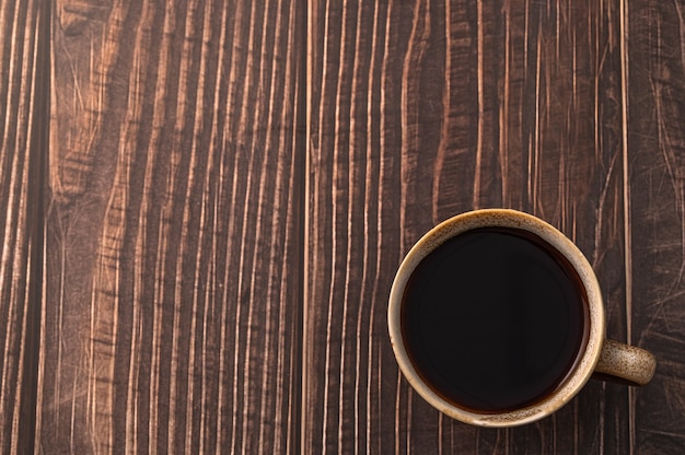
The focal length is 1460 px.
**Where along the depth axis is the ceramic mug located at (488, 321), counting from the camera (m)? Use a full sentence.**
In this image, the depth of the ceramic mug located at (488, 321) is roughly 0.621 meters.

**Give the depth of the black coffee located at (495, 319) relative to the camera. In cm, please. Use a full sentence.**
From the lens, the black coffee located at (495, 319) is about 62.1 centimeters away.

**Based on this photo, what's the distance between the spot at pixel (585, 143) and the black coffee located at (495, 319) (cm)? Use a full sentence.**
The direct distance between the spot at pixel (585, 143) and the black coffee located at (495, 319) works out to 9.1 centimeters.

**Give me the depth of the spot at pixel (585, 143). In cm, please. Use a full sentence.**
From where the picture was taken, the spot at pixel (585, 143) is about 64.5 centimeters away.

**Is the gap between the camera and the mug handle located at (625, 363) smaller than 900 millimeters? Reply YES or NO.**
YES.

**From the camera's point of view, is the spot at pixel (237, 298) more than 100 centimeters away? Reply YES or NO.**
NO.

